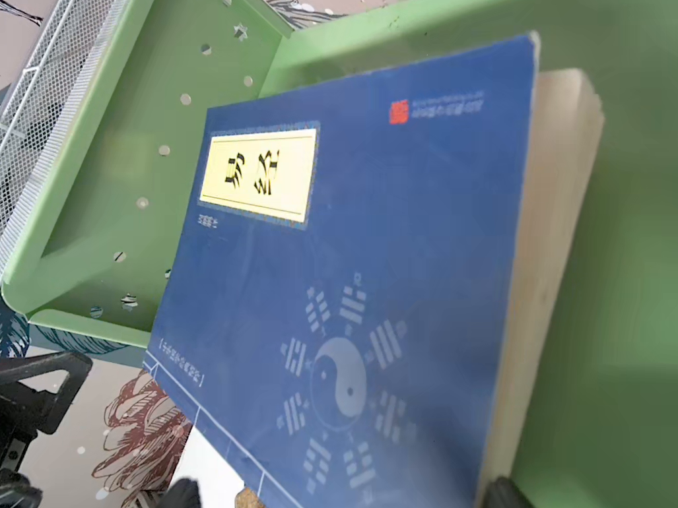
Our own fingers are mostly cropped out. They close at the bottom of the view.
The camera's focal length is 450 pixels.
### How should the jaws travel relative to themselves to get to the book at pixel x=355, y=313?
0.005 m right, 0.013 m up and 0.045 m forward, gripper frame.

